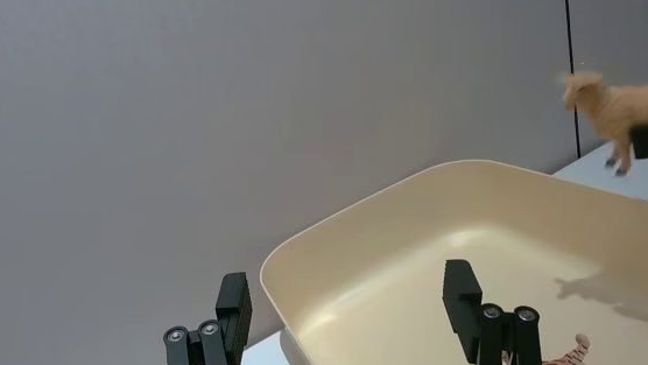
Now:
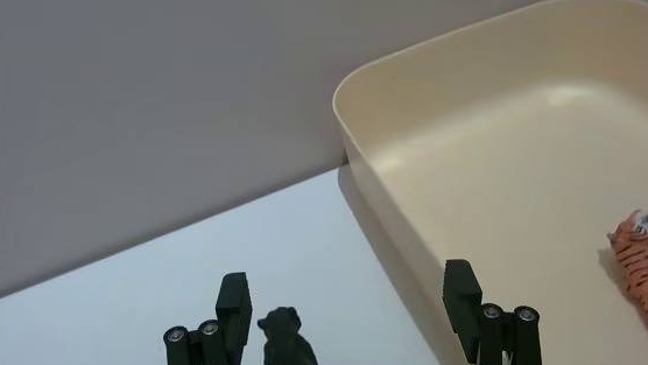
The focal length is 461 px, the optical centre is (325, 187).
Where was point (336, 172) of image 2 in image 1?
[279, 333]
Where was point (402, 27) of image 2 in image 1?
[314, 205]
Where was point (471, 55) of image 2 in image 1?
[377, 217]
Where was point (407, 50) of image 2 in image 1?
[321, 222]
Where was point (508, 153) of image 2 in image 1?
[423, 294]
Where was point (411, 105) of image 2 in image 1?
[334, 266]
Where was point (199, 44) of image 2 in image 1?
[144, 244]
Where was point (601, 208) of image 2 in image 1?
hidden
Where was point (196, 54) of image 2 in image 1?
[141, 252]
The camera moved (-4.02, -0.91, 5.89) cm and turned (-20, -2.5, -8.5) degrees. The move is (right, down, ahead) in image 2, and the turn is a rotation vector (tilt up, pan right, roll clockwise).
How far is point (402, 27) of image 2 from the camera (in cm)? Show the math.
Match in image 1: (314, 205)
Lens distortion: small
Without the rotation = (314, 205) rotated by (20, 2.5, 8.5) degrees = (344, 40)
Parallax in x = 344 - 402 = -58 px
Pixels from centre = 344 - 325 = 19 px
Depth = (focal length · move right - pixels from centre · move ahead) / parallax = (461 · (-4.02) - 19 · 5.89) / (-58) = (-1853.22 - 111.91) / (-58) = -1965.13 / (-58) = 33.9 cm
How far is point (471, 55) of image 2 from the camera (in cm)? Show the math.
Match in image 1: (377, 217)
Lens distortion: small
Without the rotation = (377, 217) rotated by (20, 2.5, 8.5) degrees = (407, 62)
Parallax in x = 407 - 471 = -64 px
Pixels from centre = 407 - 325 = 82 px
Depth = (focal length · move right - pixels from centre · move ahead) / parallax = (461 · (-4.02) - 82 · 5.89) / (-64) = (-1853.22 - 482.98) / (-64) = -2336.2 / (-64) = 36.5 cm
